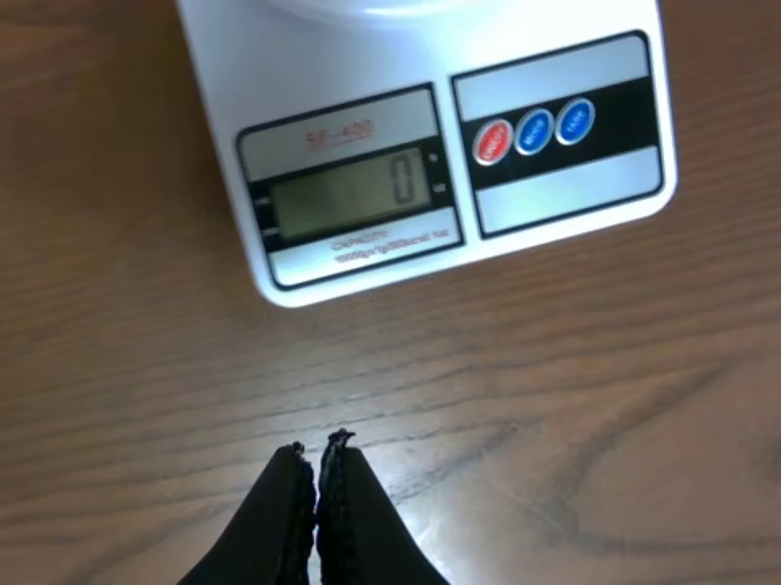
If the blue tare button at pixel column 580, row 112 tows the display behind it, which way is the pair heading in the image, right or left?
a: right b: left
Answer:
a
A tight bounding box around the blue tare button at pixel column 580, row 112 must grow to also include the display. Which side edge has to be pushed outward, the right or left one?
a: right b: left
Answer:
b
